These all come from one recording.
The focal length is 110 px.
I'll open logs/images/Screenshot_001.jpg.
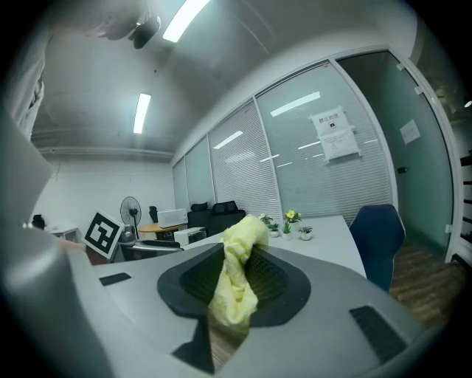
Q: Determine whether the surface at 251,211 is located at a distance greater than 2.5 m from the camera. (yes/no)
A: No
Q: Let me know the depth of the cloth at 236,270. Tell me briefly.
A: About 0.09 m from the camera.
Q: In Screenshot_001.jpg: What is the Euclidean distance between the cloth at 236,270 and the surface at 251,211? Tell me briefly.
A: Roughly 1.40 m in a straight line.
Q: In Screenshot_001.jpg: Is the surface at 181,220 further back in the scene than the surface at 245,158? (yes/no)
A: Yes
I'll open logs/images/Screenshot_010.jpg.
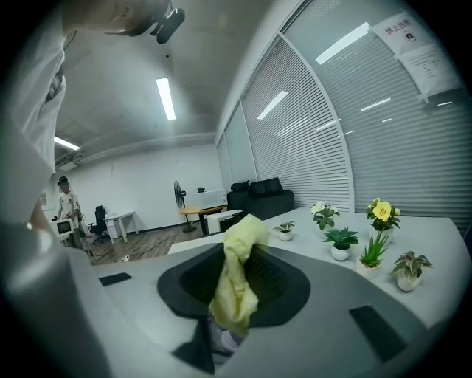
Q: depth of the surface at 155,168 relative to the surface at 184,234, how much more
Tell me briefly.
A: Around 0.56 m deeper.
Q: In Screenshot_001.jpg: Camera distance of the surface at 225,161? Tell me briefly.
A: Roughly 1.79 m from the viewpoint.
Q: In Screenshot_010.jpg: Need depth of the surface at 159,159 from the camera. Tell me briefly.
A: About 3.21 m.
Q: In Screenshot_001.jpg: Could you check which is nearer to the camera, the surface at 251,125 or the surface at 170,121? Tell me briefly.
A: The surface at 251,125 is nearer the lens.
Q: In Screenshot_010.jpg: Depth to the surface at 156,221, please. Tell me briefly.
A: It's about 3.06 m away.
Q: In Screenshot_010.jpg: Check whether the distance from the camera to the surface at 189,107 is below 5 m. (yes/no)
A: Yes
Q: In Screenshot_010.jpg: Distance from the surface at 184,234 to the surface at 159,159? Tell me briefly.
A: My estimate is 2.53 m.
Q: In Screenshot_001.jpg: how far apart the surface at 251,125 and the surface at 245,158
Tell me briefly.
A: Approximately 0.47 m.
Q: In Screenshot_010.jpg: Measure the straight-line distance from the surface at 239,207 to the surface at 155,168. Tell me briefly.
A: Somewhere around 3.22 m.
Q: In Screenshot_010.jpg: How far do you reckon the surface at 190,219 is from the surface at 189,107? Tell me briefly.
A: About 3.24 m.
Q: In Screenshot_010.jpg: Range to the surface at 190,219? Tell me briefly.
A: Its depth is about 3.31 m.
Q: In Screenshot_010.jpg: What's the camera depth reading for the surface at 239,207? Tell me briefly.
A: Around 1.55 m.
